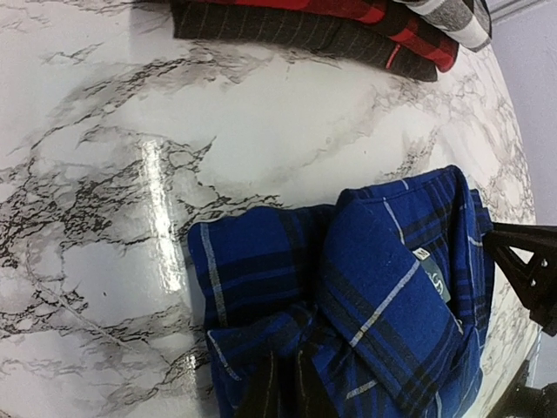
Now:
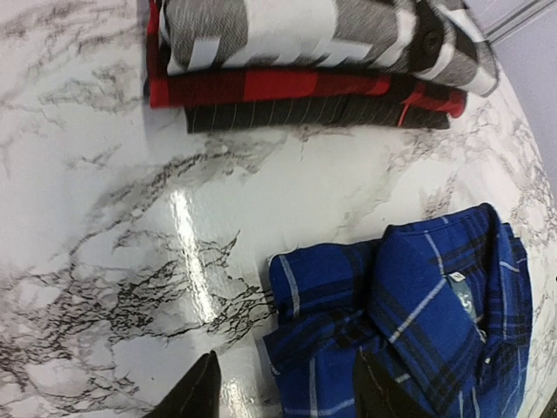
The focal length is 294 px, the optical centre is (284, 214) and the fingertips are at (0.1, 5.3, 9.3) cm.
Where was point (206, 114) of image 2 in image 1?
[195, 19]
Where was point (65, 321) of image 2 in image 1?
[16, 223]
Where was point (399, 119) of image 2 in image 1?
[388, 60]
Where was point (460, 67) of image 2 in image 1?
[455, 9]
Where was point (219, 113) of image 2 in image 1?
[208, 18]
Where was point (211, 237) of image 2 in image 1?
[184, 139]
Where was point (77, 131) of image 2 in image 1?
[59, 28]
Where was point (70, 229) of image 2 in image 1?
[36, 122]
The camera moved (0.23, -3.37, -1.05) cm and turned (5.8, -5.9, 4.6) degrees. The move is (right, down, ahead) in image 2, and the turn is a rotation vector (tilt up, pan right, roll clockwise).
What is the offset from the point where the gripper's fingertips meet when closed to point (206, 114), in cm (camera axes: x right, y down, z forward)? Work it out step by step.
Match in image 1: (195, 19)
Lens distortion: too large to triangulate
Depth by eye ≈ 16.0 cm
Right of the camera ≈ -4.5 cm
Down from the camera ≈ -5.8 cm
Offset = (right, down, depth) - fingertips = (-4.5, -5.8, 16.0) - (0.1, 5.3, 9.3) = (-4.6, -11.1, 6.7) cm
Between the fingers? no
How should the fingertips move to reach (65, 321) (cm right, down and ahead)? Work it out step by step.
Match in image 1: (16, 223)
Lens distortion: too large to triangulate
Depth by eye ≈ 12.3 cm
Right of the camera ≈ -12.0 cm
Down from the camera ≈ 5.9 cm
Offset = (right, down, depth) - fingertips = (-12.0, 5.9, 12.3) - (0.1, 5.3, 9.3) = (-12.1, 0.6, 3.0) cm
Between the fingers? no
